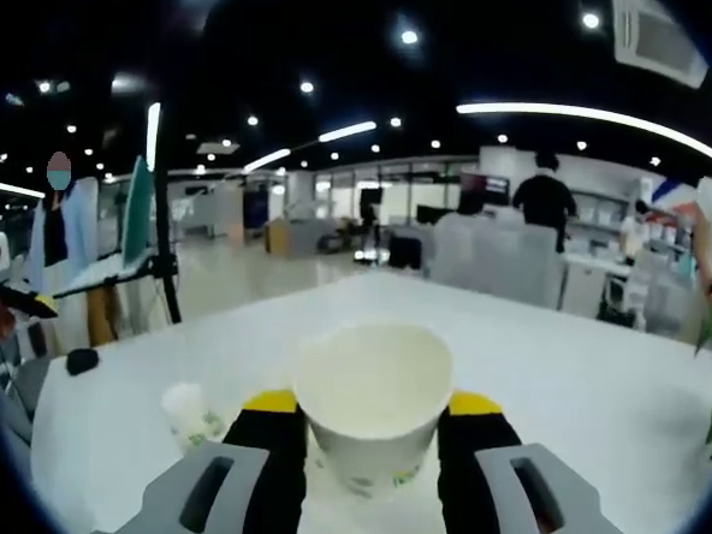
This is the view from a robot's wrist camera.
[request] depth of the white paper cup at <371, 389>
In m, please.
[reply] 0.096 meters
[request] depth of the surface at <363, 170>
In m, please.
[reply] 5.556 meters
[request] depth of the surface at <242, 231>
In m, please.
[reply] 5.742 meters
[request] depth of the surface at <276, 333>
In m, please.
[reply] 0.506 meters
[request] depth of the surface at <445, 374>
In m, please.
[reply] 0.083 meters
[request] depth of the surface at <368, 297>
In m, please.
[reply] 0.748 meters
